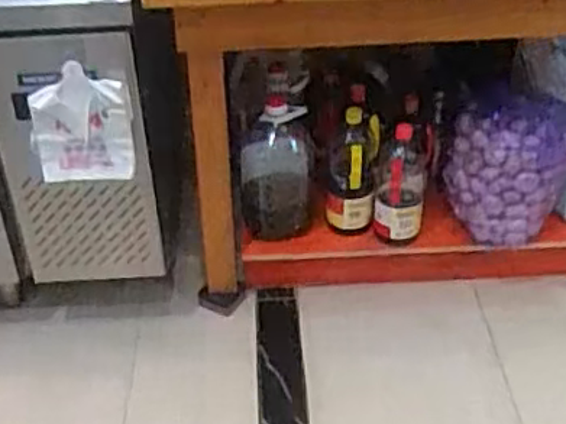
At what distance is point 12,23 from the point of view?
59.82 inches

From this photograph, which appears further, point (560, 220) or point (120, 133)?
point (560, 220)

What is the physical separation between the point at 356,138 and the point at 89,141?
61.4cm

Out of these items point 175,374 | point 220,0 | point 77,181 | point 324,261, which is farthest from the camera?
point 324,261

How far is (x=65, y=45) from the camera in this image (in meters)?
1.529

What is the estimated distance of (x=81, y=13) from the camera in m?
1.513

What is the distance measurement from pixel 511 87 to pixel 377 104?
0.358 m

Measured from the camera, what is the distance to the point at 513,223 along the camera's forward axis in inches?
77.67

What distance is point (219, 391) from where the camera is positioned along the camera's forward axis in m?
1.828

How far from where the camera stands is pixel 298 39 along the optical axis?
1.626m

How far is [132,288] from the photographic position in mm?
2086

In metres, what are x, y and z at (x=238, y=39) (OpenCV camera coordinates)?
(-0.088, -0.339, 1.655)

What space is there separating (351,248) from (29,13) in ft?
3.005

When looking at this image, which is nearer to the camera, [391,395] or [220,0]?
[220,0]

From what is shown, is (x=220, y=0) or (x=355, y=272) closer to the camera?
(x=220, y=0)

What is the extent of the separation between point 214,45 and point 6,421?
3.122ft

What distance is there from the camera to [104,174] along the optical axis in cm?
167.5

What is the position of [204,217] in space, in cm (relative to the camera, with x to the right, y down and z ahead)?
(-19.3, 1.4, 206.7)

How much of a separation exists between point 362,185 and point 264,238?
0.284m

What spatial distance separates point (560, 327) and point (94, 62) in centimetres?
123.3

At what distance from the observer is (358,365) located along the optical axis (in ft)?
6.247

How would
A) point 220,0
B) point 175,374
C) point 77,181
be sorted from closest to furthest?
point 220,0
point 77,181
point 175,374

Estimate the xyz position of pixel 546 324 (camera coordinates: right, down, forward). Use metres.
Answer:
(0.624, 0.267, 2.007)
